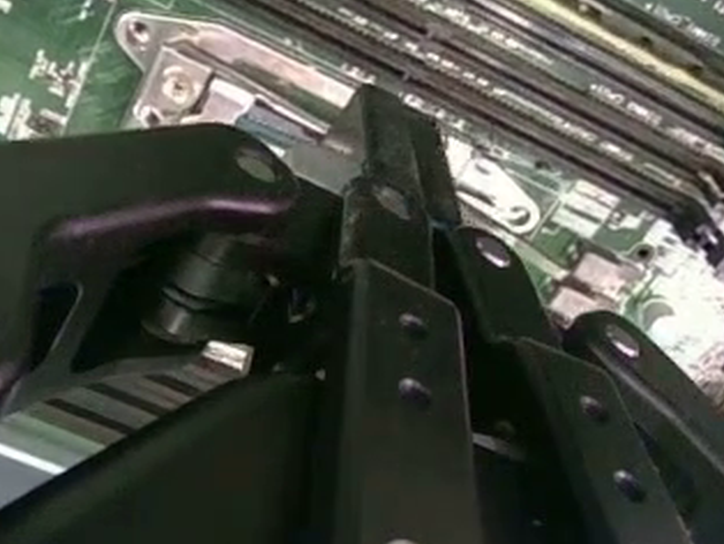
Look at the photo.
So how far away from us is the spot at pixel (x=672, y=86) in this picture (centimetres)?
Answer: 19.6 cm.
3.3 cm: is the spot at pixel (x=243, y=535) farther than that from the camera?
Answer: Yes.
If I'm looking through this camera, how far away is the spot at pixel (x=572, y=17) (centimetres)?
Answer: 18.8 cm.
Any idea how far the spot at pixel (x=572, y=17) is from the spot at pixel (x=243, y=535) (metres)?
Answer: 0.147 m.
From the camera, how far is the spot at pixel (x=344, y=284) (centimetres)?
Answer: 9.8 cm.
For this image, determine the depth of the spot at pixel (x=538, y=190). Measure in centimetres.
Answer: 21.1 cm.
